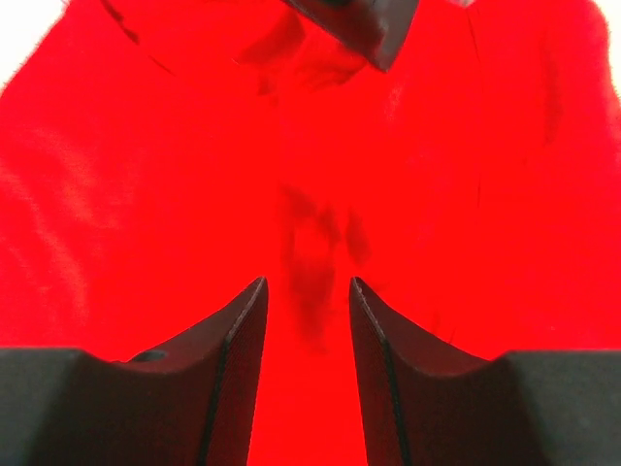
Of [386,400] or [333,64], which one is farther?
[333,64]

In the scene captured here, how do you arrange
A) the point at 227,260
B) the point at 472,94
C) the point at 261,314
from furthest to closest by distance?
the point at 227,260
the point at 472,94
the point at 261,314

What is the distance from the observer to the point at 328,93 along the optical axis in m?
0.175

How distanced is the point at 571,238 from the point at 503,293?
0.037m

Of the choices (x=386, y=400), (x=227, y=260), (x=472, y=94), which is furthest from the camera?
(x=227, y=260)

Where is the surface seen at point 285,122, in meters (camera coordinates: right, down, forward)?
(-0.012, -0.053, 0.178)

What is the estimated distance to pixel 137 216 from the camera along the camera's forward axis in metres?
0.191

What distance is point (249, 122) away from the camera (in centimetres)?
17.9

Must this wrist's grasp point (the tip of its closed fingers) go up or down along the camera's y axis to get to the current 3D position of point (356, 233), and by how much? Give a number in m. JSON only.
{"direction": "up", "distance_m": 0.021}

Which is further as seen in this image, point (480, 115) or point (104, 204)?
point (104, 204)

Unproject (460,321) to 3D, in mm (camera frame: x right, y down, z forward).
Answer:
(68, 38, 173)

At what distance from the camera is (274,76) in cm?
17.7

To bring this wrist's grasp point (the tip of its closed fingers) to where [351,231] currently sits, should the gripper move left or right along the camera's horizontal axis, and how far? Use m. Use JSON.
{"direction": "right", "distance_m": 0.020}

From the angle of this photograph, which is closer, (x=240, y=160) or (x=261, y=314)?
(x=261, y=314)

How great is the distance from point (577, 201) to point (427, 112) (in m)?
0.075

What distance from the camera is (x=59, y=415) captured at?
33 millimetres

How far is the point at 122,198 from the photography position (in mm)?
192

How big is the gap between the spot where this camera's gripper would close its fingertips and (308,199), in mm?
47

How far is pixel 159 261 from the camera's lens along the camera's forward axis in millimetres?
192

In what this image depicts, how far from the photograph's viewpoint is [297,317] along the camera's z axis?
0.600 feet

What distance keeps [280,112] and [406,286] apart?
0.100 metres

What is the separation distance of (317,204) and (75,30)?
151 millimetres

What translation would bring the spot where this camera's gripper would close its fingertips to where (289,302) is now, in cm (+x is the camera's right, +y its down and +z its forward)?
(-0.9, 1.2, 3.4)

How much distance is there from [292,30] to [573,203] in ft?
0.480

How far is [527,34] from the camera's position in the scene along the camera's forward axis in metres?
0.159

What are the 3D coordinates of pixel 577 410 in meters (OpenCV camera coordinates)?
(0.022, 0.014, 0.031)

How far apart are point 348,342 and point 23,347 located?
0.180m
